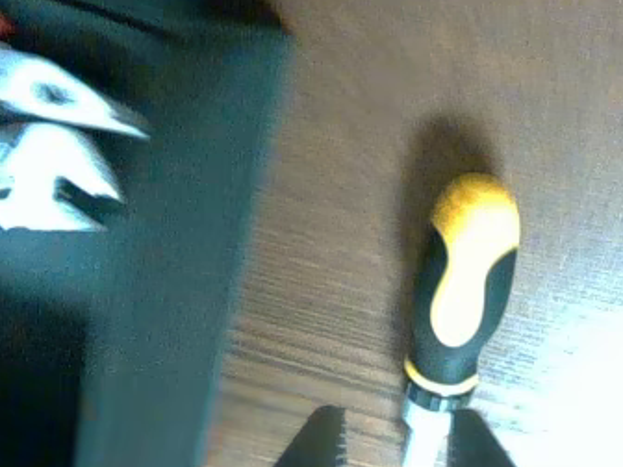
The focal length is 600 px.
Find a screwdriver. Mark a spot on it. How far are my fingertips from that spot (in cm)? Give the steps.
Where the fingertips would meet: pixel (393, 439), depth ~ 9.5 cm
Screwdriver: pixel (468, 264), depth ~ 17.2 cm
Ahead = object depth - fingertip depth = 17.2 - 9.5 = 7.7 cm
Right of the fingertips ~ 2.1 cm
Down from the fingertips ~ -2.2 cm
Straight-line distance = sqrt(ahead**2 + right**2 + down**2) = sqrt(7.7**2 + 2.1**2 + (-2.2)**2) = 8.3 cm
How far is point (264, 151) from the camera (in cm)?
20.0
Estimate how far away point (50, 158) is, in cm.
19.7
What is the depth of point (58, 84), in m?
0.19
